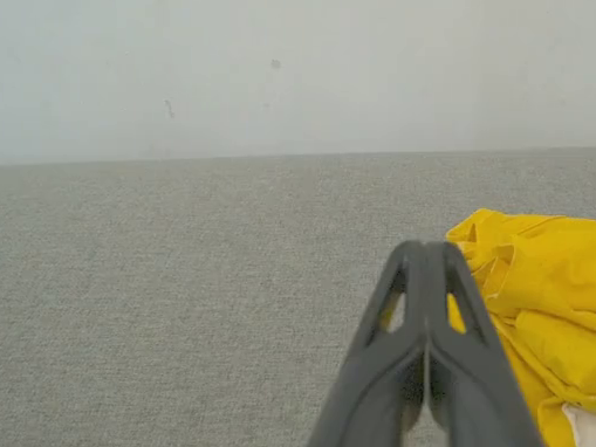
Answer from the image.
* **farther from camera (the point at (217, 423) vs the point at (144, 294)):** The point at (144, 294).
* **depth reading for the point at (375, 2):** 0.570 meters.
* **3D dist the point at (12, 345) to the point at (93, 101):** 0.406 meters.
* **the point at (376, 139) distance from viewpoint:** 0.651 meters.
